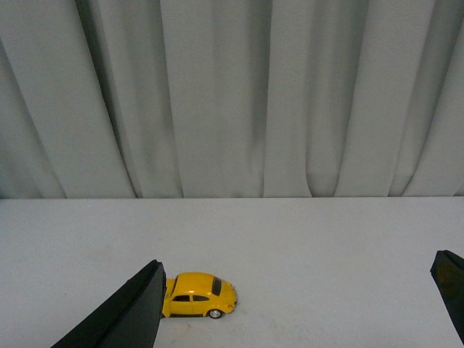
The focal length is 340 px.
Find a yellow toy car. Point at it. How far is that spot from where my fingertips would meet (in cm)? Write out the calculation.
Where the fingertips would meet: at (284, 262), depth ≈ 10.0 cm
Yellow toy car: at (201, 295), depth ≈ 37.7 cm
Forward = object depth − fingertip depth = 37.7 − 10.0 = 27.7 cm
Right of the fingertips ≈ -7.1 cm
Down from the fingertips ≈ 10.0 cm
Distance = √(forward² + right² + down²) = √(27.7² + (-7.1)² + 10.0²) = 30.3 cm
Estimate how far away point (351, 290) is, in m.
0.44
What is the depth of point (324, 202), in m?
0.62
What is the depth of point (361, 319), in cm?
39.5
